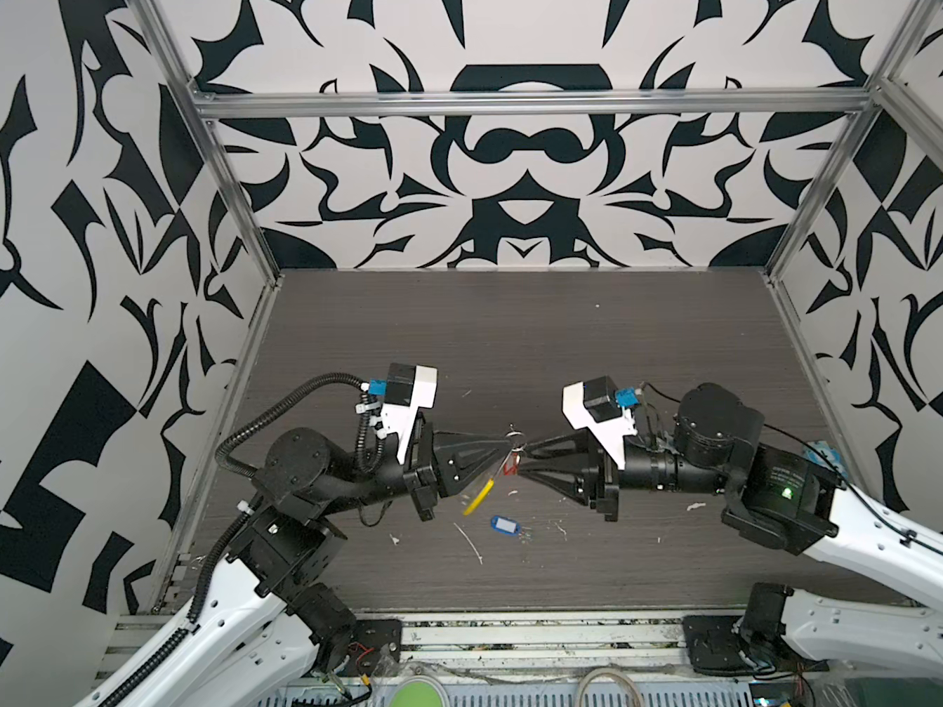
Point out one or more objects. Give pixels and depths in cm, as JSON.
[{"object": "aluminium front rail", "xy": [481, 645], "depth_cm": 76.2}, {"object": "white slotted cable duct", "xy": [653, 698], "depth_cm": 72.1}]
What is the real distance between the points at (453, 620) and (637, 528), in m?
0.320
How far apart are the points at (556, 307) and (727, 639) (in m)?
0.689
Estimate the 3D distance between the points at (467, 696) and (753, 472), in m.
0.510
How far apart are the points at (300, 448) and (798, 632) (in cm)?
59.7
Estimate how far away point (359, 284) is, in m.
1.245
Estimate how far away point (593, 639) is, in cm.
76.5
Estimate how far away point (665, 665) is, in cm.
74.3
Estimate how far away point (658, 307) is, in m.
1.192
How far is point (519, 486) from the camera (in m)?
0.546
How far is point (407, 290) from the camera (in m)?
1.226
